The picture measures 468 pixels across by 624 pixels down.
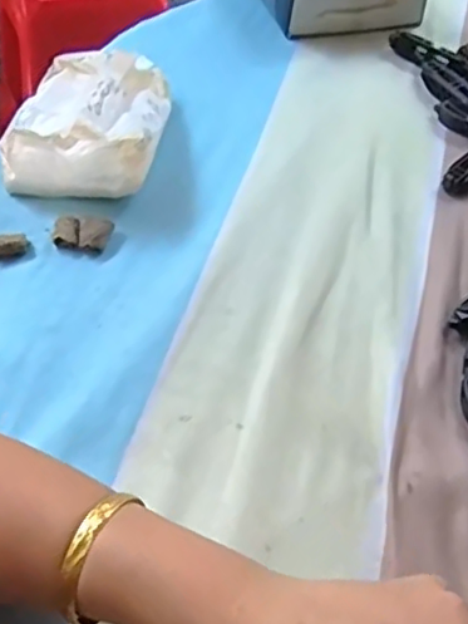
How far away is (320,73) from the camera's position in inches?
25.73

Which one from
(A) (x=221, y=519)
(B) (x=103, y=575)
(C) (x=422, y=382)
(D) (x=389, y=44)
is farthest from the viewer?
(D) (x=389, y=44)

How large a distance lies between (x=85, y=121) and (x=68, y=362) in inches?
7.04

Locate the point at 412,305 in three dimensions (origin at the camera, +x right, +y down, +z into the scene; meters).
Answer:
(0.116, -0.004, 0.478)

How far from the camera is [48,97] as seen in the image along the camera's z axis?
1.858ft

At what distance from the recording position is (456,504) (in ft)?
1.23

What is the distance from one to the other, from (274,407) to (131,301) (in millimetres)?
116

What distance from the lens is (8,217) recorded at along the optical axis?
515 millimetres

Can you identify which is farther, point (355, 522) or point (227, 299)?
point (227, 299)

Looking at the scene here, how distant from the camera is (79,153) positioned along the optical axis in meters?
0.49

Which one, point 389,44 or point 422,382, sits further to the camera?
point 389,44

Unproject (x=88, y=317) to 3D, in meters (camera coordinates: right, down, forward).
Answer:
(-0.090, 0.003, 0.453)

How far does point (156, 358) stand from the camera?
0.43 metres

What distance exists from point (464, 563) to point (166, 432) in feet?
0.55

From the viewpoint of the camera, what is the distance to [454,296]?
487 mm

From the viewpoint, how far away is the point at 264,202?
52.9 centimetres

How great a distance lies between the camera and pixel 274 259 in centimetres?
49.5

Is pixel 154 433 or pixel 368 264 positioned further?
pixel 368 264

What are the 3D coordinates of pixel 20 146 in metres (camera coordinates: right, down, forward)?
(-0.145, -0.112, 0.504)

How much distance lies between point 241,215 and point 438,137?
202 millimetres

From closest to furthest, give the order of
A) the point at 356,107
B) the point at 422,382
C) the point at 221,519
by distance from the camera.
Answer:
the point at 221,519 → the point at 422,382 → the point at 356,107

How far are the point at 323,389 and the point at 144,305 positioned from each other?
0.12 m
